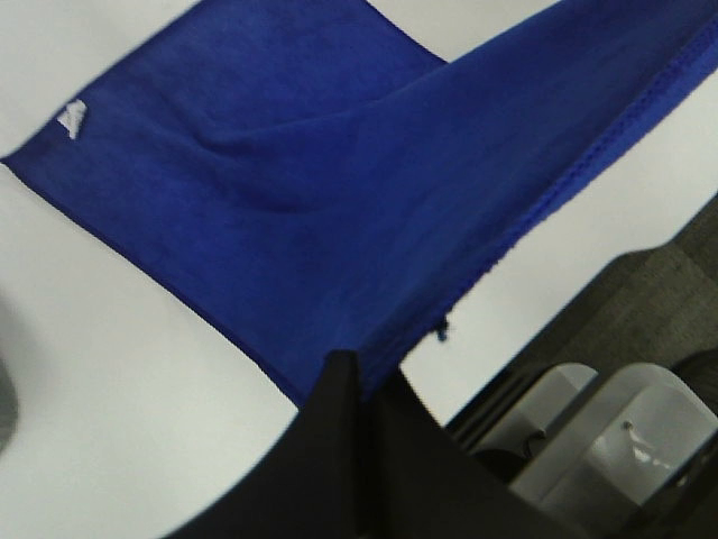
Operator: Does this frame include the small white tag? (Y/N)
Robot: Y
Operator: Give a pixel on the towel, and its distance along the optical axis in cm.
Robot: [282, 202], 47 cm
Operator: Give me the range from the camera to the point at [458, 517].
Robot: around 6 cm
